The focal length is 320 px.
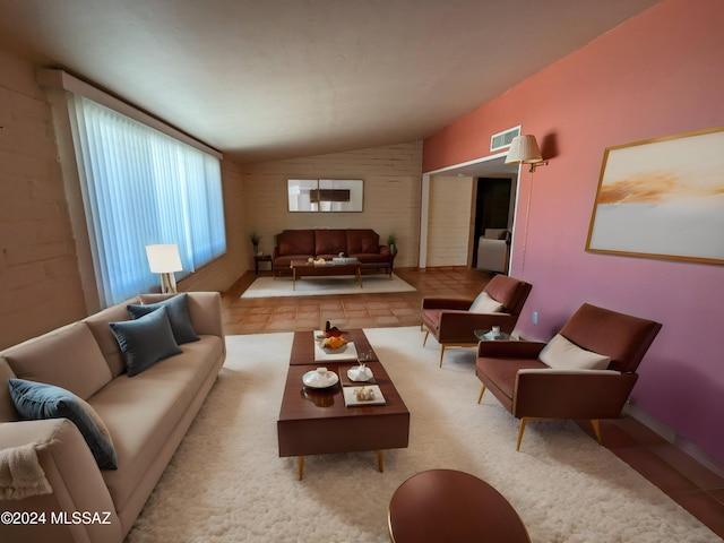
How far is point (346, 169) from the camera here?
734 centimetres

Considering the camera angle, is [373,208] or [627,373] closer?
[627,373]

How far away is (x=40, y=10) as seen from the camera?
1575 millimetres

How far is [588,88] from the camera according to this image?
2.81 meters

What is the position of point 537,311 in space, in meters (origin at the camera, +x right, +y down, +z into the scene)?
(1.94, 0.44, 3.55)

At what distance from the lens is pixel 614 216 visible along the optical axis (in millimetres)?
2594

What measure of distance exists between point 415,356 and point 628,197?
2.24 metres

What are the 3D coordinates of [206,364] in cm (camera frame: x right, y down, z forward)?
(-117, 70, 243)

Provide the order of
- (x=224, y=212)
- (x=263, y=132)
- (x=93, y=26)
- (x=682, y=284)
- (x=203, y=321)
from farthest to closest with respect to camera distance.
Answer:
(x=224, y=212)
(x=263, y=132)
(x=203, y=321)
(x=682, y=284)
(x=93, y=26)

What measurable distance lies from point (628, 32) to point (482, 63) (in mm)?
1097

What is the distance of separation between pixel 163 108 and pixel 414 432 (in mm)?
3738

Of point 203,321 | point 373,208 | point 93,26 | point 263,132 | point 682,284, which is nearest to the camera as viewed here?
point 93,26

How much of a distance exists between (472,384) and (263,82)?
3215 millimetres

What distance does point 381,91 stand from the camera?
11.7ft

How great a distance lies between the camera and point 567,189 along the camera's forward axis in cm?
310

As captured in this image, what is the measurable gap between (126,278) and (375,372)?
2.42 metres

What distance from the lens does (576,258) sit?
3.02 meters

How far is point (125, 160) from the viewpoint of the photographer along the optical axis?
295cm

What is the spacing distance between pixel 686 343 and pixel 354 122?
4.45m

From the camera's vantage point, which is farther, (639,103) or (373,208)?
(373,208)

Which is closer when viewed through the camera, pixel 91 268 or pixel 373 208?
pixel 91 268

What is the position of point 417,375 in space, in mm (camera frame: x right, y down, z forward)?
(515, 952, 2961)

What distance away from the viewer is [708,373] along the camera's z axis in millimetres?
1989
